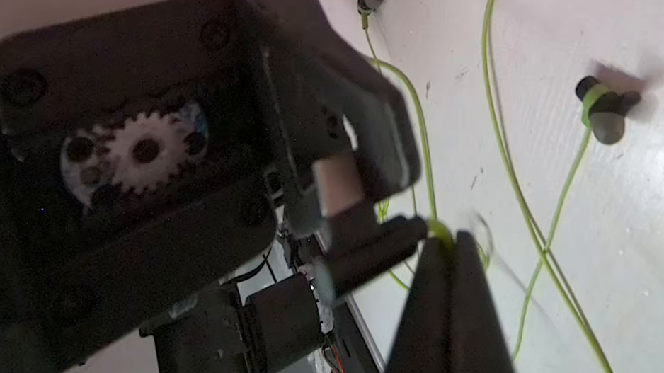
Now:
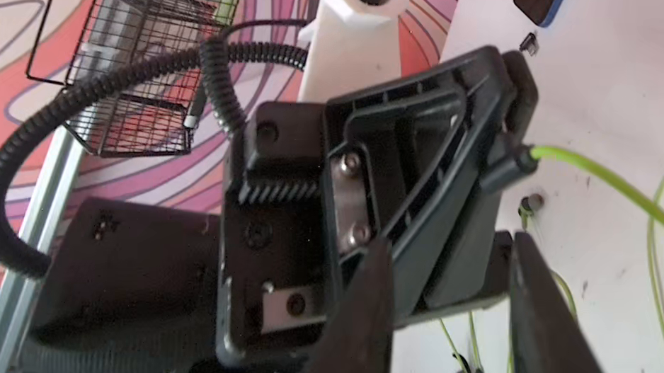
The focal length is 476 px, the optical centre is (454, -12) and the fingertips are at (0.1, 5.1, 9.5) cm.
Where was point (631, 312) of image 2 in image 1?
[469, 115]
